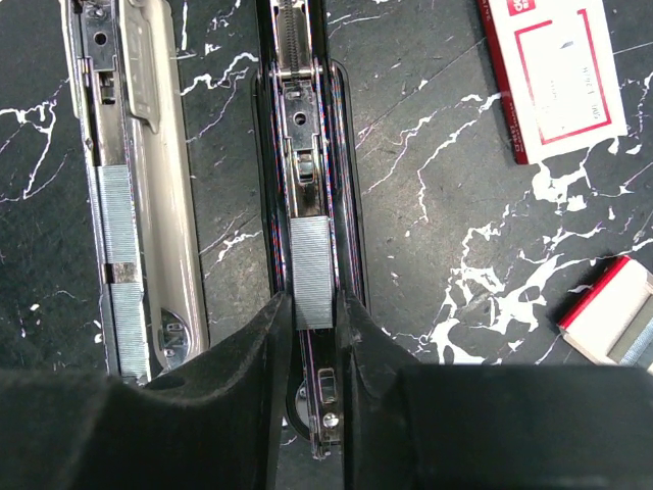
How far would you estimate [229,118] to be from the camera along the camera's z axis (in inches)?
6.93

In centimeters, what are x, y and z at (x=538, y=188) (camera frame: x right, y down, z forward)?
(8.6, -2.3, 17.7)

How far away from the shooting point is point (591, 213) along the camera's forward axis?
17.8cm

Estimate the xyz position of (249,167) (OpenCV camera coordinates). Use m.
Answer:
(-0.031, -0.031, 0.179)

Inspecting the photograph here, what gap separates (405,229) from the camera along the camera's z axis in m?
0.181

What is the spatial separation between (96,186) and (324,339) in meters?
0.095

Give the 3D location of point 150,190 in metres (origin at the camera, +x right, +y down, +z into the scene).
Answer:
(-0.062, -0.019, 0.156)

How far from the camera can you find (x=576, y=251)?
7.11 inches

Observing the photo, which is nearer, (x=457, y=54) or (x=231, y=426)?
(x=231, y=426)

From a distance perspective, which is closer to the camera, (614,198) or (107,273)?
(107,273)

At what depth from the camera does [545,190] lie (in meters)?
0.177

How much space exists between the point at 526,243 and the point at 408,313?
57 mm

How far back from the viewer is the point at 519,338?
0.612 ft

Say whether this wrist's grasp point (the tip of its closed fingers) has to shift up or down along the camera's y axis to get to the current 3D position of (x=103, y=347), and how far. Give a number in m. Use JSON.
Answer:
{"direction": "down", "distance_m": 0.025}

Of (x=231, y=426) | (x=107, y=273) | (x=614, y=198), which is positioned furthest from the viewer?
(x=614, y=198)

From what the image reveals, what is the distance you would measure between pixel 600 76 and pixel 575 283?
3.21 inches

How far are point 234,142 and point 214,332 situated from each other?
8.0 cm

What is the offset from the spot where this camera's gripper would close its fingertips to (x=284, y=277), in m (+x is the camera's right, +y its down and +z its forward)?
(-0.010, -0.008, 0.010)

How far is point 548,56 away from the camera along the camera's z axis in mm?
160

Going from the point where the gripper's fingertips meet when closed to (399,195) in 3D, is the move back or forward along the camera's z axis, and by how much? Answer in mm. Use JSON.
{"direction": "forward", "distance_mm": 30}

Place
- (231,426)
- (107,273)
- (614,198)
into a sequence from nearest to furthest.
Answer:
(231,426), (107,273), (614,198)

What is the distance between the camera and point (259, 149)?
0.172 m

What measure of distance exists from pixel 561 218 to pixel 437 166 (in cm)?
5.6

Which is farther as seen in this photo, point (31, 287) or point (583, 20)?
point (31, 287)

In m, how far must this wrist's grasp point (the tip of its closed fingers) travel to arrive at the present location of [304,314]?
0.005

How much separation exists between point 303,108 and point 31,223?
0.415ft

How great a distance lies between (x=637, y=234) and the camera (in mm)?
179
